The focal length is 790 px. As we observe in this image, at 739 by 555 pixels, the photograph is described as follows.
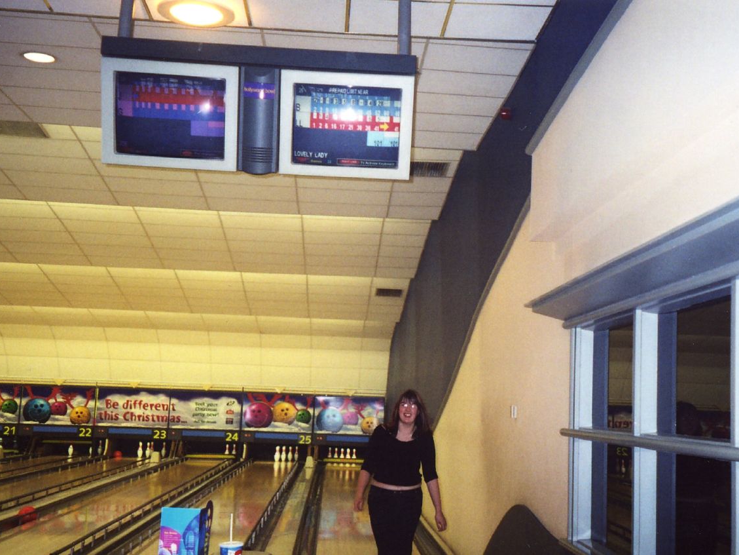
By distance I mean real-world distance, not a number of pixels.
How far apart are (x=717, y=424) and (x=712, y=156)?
0.87 m

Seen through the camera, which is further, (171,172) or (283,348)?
(283,348)

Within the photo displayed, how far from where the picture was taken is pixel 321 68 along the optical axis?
309cm

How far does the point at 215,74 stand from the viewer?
10.2 ft

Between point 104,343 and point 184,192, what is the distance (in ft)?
24.4

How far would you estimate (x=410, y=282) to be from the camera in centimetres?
1092

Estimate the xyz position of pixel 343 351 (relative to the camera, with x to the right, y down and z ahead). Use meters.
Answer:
(-0.46, 1.34, 14.29)

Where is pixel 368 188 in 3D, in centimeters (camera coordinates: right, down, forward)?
(-1, -84, 740)

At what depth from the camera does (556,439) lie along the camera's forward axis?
3.78m

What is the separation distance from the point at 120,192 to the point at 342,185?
2.23 meters

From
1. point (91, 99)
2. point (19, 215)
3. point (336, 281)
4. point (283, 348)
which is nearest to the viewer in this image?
point (91, 99)

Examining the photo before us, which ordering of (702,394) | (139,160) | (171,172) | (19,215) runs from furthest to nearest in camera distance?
1. (19,215)
2. (171,172)
3. (139,160)
4. (702,394)

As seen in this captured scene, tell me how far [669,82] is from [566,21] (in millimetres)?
1594

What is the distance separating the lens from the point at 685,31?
2.17 m

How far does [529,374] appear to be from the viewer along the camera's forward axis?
4263 millimetres

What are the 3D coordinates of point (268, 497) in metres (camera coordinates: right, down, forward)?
(-1.24, 2.70, 9.71)

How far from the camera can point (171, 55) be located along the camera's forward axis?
3.09m

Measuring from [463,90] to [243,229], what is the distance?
177 inches

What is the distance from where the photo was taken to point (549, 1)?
150 inches

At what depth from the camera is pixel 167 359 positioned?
14.3 meters

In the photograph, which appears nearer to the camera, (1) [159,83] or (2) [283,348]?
(1) [159,83]

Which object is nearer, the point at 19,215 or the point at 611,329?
the point at 611,329

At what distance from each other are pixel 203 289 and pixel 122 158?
8610mm
